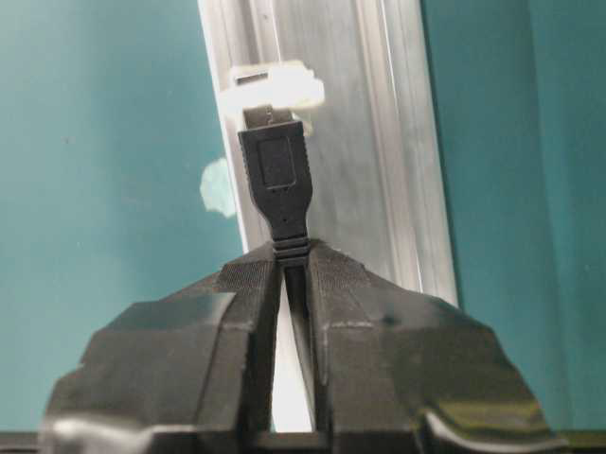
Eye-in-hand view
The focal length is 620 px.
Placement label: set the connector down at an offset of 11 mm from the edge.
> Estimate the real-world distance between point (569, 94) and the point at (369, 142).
roughly 0.069m
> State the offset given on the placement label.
11 mm
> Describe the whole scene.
A black gripper reaches in from the bottom of the view and holds a slim black object with a light metallic tip. Behind it, a silver-grey metallic strip with lengthwise grooves runs up and down the view. Teal surfaces lie on both sides of the strip.
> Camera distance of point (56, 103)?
roughly 0.189m
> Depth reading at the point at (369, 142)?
roughly 0.188m
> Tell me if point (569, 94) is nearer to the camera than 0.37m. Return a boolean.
true
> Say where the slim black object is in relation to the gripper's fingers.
Between the gripper's fingers
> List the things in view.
A black gripper, a slim black object with a metallic tip, a grooved silver-grey strip, small whitish patches and teal surfaces are in view.
